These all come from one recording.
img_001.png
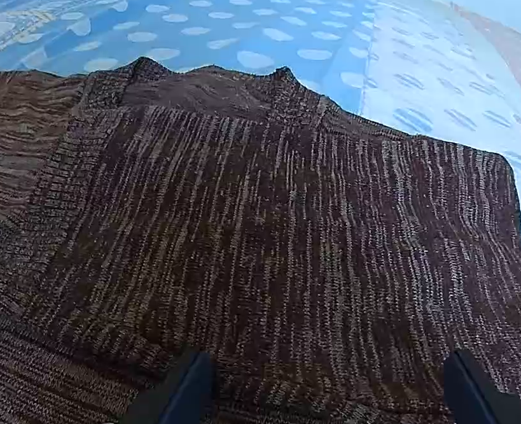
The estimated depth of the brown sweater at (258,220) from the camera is 16.0 cm.
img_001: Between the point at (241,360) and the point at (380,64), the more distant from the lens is the point at (380,64).
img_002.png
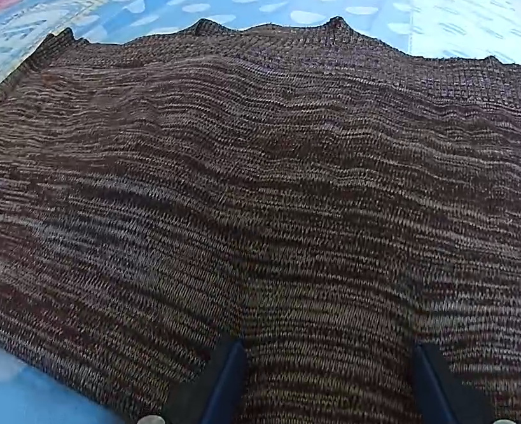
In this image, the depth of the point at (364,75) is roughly 21.5 cm.
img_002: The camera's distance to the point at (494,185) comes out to 15.1 cm.
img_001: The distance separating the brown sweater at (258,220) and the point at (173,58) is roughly 21.9 cm.
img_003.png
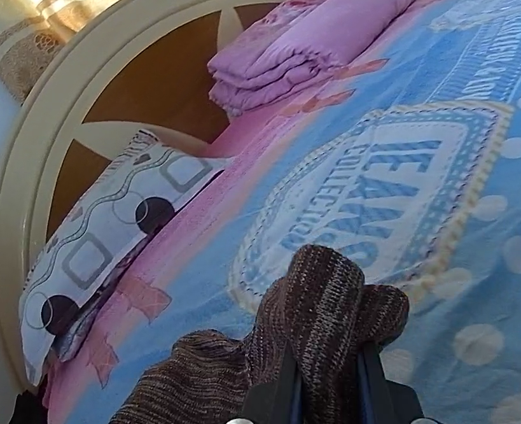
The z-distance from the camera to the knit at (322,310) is 10.8 cm.
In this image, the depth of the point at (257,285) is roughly 40.6 cm.
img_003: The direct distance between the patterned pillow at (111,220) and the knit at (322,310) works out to 69.5 cm.
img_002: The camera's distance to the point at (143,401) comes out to 10.0 cm.
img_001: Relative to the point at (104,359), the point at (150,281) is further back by 2.2 cm.
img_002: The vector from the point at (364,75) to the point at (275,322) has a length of 16.1 cm.
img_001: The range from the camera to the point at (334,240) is 15.6 cm.
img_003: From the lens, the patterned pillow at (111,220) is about 72.9 cm away.
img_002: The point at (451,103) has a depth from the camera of 19.6 cm.
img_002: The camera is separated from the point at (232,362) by 9.7 cm.
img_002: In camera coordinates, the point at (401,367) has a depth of 10.2 cm.
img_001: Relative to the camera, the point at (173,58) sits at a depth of 31.4 cm.
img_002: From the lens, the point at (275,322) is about 11.6 cm away.
